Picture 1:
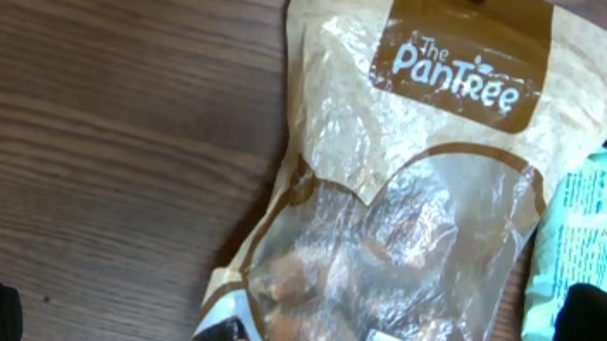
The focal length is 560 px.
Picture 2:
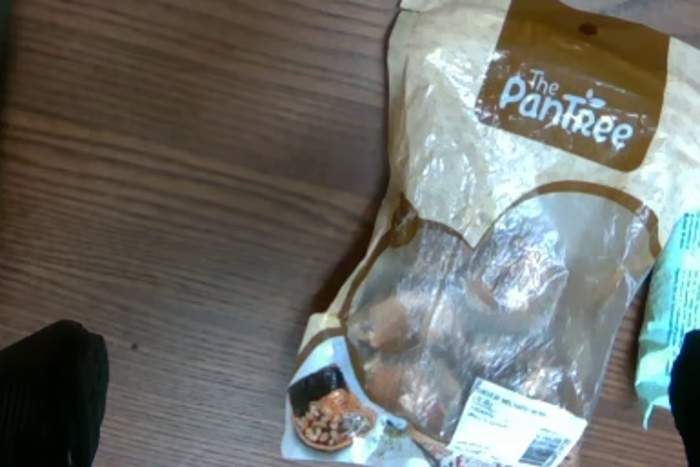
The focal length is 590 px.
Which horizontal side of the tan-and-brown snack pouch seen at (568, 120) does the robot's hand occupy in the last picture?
left

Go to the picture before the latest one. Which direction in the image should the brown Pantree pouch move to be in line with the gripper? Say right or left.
left

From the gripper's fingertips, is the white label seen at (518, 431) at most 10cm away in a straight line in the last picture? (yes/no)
no

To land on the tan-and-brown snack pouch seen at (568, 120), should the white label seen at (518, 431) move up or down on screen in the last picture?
up

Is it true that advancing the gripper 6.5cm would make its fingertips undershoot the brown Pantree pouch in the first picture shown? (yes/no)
yes

